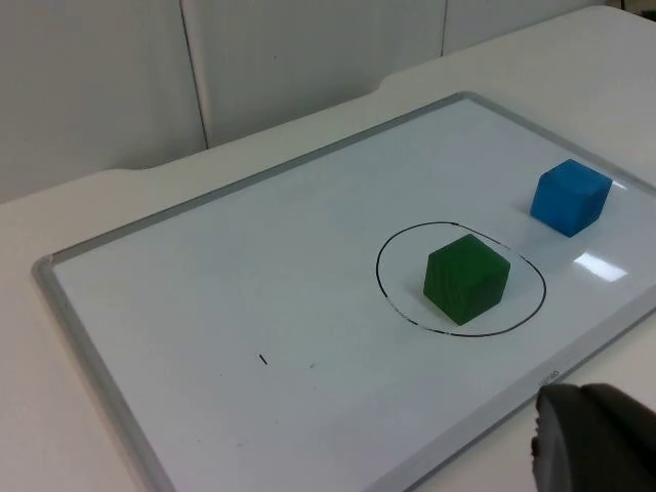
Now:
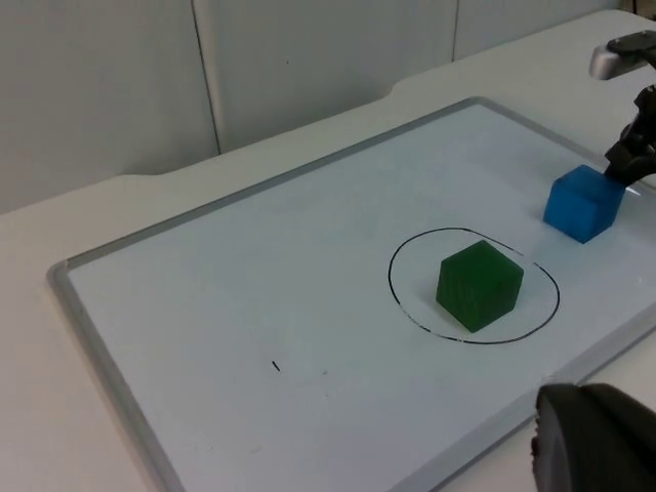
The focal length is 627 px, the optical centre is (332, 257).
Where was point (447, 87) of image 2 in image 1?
[435, 82]
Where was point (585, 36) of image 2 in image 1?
[573, 32]
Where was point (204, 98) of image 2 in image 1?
[191, 92]
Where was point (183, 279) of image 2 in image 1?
[170, 273]
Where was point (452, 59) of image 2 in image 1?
[441, 54]
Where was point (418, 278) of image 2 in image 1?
[406, 271]
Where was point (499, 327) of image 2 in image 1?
[486, 320]
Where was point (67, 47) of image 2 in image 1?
[52, 40]
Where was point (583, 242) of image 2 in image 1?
[570, 236]
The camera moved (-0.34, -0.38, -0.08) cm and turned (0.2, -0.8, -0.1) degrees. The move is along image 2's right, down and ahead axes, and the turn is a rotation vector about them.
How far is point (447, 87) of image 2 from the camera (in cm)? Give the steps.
Match in image 1: (435, 82)
Lens distortion: small
Corrected for the turn = (435, 82) rotated by (-0.2, 0.8, 0.1) degrees = (444, 84)
Disparity in x = 444 - 447 = -3 px, too small to triangulate
Depth ≈ 88.6 cm
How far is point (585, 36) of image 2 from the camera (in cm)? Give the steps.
Match in image 1: (573, 32)
Lens distortion: small
Corrected for the turn = (573, 32) rotated by (-0.2, 0.8, 0.1) degrees = (583, 34)
Disparity in x = 583 - 585 = -2 px, too small to triangulate
Depth ≈ 100.2 cm
